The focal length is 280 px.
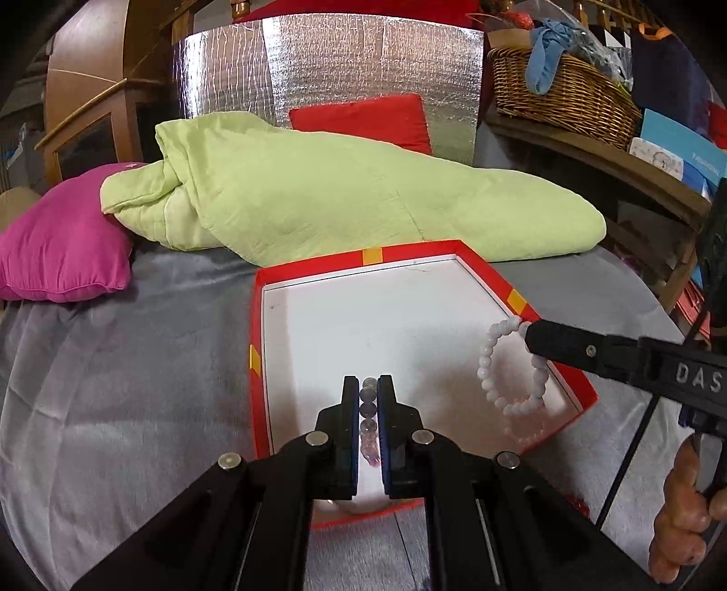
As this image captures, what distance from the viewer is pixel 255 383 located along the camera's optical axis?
0.657 feet

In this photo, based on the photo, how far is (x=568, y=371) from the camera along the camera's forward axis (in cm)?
20.0

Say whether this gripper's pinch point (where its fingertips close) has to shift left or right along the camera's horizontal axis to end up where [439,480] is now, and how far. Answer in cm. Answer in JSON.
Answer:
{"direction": "right", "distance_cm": 2.0}

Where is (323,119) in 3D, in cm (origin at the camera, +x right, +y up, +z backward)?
(-11.6, 56.6, -67.5)

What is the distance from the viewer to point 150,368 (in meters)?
0.230

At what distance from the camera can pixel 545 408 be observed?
0.193 metres

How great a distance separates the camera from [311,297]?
0.305 meters

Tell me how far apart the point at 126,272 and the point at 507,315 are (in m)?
0.505

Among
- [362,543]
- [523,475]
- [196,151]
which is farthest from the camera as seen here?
[196,151]

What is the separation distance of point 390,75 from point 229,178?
2.396 feet

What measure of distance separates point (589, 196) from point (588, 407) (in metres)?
0.993

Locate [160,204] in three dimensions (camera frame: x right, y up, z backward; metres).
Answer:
(-0.269, 0.142, -0.278)

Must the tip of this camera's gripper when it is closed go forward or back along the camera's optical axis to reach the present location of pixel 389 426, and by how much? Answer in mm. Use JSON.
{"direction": "back", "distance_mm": 44}

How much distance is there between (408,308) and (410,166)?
0.639 feet

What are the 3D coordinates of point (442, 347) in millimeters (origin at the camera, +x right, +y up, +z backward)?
(74, -33, -249)

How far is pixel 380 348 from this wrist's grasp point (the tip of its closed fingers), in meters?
0.122

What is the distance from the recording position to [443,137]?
2.541ft

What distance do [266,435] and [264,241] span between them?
22.8cm

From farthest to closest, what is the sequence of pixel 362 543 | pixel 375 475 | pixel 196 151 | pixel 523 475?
pixel 196 151 → pixel 375 475 → pixel 362 543 → pixel 523 475

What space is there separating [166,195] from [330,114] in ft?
1.973

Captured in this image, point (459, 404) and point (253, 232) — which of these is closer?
point (459, 404)

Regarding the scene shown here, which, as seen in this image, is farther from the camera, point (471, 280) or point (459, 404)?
point (471, 280)

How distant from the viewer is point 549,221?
1.176ft

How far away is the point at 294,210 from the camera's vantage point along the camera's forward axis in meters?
0.306

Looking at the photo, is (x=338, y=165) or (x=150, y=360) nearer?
(x=150, y=360)

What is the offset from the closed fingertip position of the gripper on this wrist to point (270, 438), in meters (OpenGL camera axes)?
(-0.069, -0.060, -0.054)

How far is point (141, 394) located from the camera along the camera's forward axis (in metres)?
0.204
